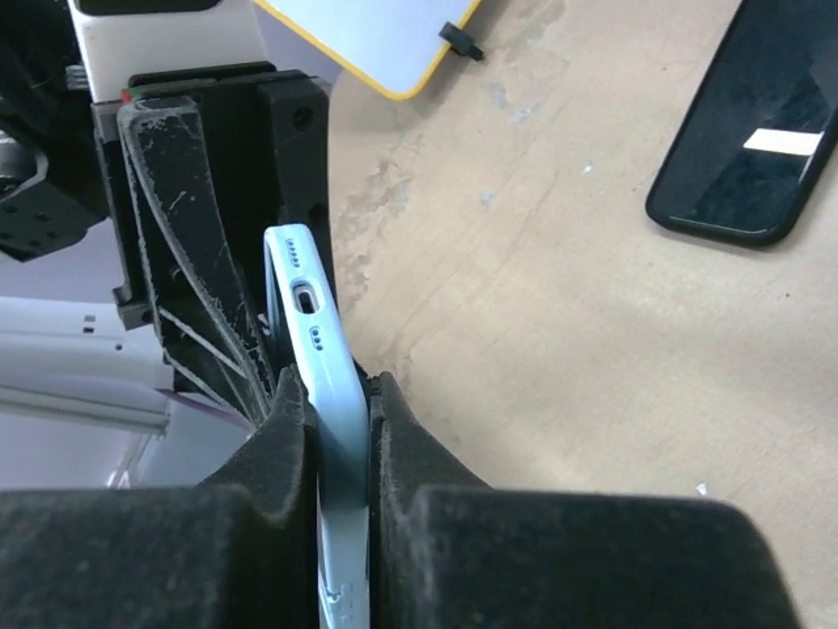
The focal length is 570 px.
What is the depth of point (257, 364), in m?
0.18
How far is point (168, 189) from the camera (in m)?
0.17
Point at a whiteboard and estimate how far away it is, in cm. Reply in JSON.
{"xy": [379, 38], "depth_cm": 49.9}
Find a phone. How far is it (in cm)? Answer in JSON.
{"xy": [803, 46], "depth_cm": 28.4}
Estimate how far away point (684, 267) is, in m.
0.31
